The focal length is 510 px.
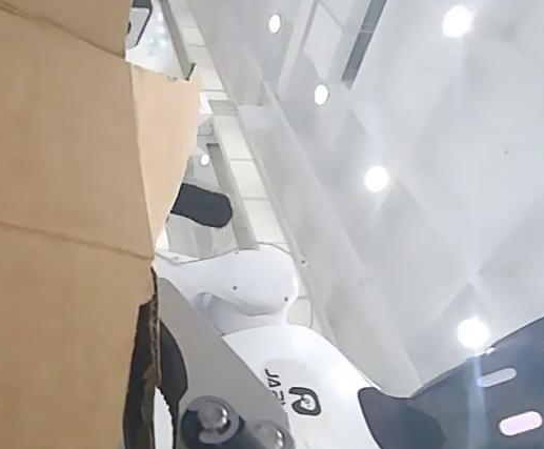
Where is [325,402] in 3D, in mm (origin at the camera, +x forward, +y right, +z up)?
(508, 54, -176)

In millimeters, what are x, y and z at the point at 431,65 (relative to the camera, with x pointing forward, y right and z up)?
(5335, 1464, 1474)

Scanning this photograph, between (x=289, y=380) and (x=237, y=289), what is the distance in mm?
186

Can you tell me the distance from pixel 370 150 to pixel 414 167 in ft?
1.77

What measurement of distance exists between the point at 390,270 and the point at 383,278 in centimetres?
11.4

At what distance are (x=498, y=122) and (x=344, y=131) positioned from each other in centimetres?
164.9

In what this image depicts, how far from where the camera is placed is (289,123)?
21.855 feet

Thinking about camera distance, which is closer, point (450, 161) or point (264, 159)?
point (450, 161)

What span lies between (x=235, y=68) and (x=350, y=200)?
8.859ft

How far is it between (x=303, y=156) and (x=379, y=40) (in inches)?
56.67

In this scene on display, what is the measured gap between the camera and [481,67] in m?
4.99

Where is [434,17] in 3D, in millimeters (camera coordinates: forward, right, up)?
(5309, 1467, 1908)

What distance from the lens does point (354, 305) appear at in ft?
18.08

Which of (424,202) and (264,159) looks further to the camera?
(264,159)

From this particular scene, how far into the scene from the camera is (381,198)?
5.63 m

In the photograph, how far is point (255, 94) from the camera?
7.05 m

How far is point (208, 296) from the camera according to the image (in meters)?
0.65

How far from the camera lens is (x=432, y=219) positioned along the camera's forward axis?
16.932 ft

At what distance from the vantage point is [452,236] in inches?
197.71

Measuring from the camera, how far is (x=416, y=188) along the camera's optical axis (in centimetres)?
535.5
